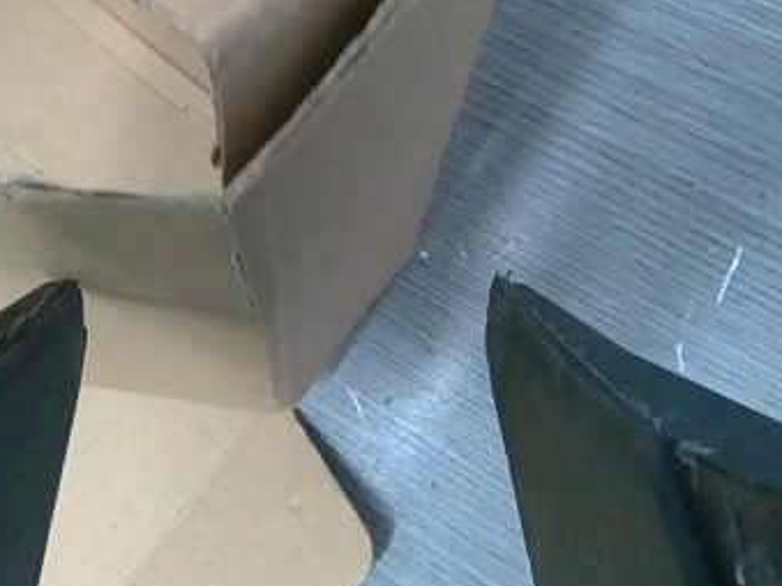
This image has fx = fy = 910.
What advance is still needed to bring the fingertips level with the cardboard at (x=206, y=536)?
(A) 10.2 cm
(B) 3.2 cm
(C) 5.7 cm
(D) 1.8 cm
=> D
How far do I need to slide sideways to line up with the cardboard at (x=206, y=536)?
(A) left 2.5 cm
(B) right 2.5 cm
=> A
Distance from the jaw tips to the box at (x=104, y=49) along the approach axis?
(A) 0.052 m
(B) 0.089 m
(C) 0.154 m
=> C
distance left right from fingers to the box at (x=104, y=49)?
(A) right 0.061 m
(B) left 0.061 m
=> B
